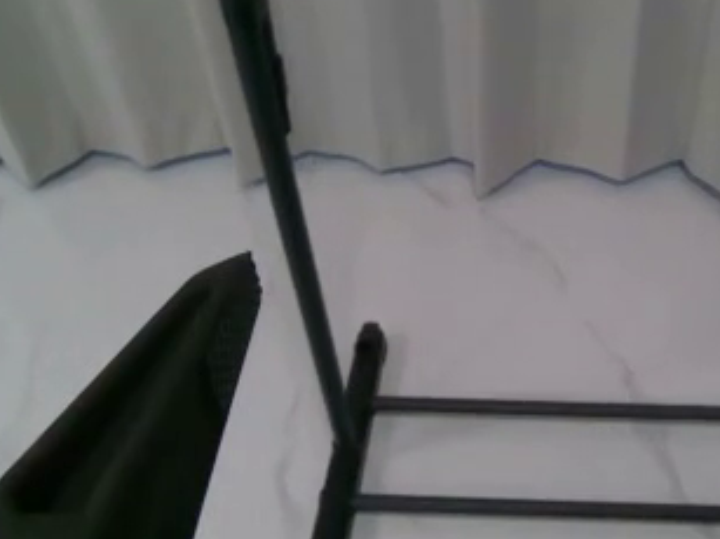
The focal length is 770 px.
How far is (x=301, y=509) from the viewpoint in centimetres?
89.5

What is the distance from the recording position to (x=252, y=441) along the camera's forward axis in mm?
978

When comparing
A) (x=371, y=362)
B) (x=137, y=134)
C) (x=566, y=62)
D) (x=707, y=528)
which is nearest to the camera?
(x=707, y=528)

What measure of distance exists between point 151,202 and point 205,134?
15.5 cm

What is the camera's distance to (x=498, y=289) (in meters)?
1.140

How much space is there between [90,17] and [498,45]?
647mm

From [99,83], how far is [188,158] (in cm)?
19.1

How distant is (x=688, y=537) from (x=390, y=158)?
2.650 ft

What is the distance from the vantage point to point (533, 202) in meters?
1.294

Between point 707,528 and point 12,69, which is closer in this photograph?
point 707,528

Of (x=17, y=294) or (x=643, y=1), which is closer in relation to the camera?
(x=643, y=1)

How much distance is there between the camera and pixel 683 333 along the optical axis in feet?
3.363

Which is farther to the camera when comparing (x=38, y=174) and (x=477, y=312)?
(x=38, y=174)

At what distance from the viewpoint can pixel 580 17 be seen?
115.5cm

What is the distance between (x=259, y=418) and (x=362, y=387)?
0.456ft

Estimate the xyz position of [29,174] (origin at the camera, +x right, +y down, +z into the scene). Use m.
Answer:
(-0.564, -0.164, 1.442)

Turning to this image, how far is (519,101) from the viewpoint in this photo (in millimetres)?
1246

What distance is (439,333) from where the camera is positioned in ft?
3.549

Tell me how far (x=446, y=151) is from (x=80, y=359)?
67.6 cm

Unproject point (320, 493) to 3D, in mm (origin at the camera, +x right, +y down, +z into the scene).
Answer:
(-43, 264, 907)

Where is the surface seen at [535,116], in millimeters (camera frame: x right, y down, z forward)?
(304, -264, 1280)

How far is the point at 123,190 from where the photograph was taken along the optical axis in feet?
4.714

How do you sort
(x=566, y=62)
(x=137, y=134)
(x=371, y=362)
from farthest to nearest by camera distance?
(x=137, y=134), (x=566, y=62), (x=371, y=362)
